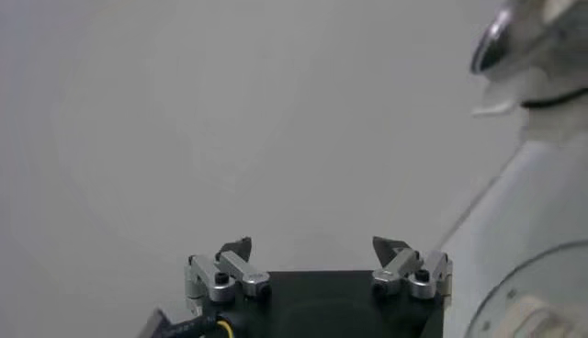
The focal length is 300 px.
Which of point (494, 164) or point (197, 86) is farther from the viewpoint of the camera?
point (197, 86)

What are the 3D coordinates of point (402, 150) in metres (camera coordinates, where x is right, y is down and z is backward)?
(0.232, -0.051, -0.645)

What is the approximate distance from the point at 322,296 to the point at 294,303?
1.6 cm

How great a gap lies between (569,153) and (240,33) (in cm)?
64.2

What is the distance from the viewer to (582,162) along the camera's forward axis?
0.428 meters

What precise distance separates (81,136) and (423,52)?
818mm

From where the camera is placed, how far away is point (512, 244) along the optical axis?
454mm

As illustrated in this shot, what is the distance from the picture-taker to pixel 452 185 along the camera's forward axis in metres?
0.634

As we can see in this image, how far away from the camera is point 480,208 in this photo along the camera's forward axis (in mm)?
588

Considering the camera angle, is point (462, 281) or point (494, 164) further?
point (494, 164)

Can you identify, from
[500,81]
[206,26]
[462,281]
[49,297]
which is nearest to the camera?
[500,81]

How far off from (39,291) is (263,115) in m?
0.828

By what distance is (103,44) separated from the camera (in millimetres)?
702

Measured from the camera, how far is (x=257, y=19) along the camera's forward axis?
25.79 inches

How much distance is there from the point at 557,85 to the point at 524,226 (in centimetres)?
26.6

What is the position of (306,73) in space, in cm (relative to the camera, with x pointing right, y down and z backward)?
(2.7, -21.7, -65.8)

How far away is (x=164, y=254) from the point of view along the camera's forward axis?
784 millimetres

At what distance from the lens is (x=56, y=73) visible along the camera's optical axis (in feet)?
2.376

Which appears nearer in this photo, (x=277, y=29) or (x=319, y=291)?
(x=319, y=291)

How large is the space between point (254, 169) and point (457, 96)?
460mm

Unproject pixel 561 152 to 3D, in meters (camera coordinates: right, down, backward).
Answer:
(0.427, -0.034, -0.479)

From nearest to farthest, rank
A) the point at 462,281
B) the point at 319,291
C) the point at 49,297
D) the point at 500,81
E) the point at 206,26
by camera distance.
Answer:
the point at 319,291 → the point at 500,81 → the point at 462,281 → the point at 206,26 → the point at 49,297

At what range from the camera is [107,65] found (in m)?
0.708
